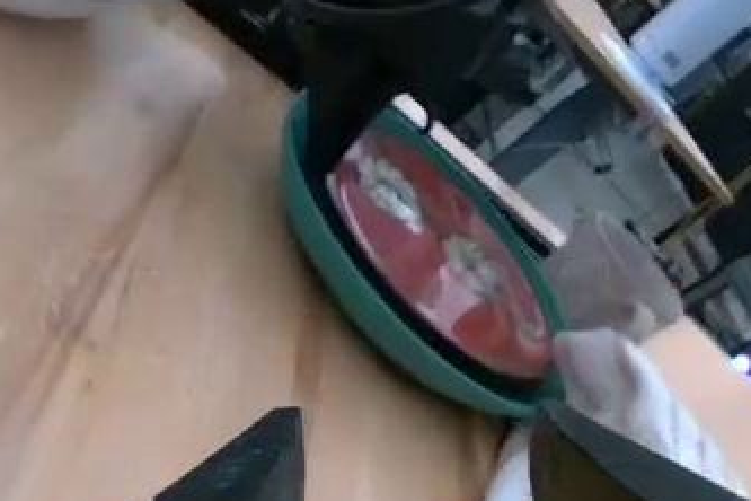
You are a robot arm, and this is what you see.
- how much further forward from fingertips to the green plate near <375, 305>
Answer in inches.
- Roughly 9.7 in
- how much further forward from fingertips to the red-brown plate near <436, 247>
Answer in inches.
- Roughly 13.5 in
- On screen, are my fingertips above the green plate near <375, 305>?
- No
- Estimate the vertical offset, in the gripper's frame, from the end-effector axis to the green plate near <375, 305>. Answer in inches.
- 2.5 in down
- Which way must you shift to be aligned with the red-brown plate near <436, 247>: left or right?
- Right
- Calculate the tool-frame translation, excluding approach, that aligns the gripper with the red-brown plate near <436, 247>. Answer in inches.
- 2.0 in to the right, 2.3 in down
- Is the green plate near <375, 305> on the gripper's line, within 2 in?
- No
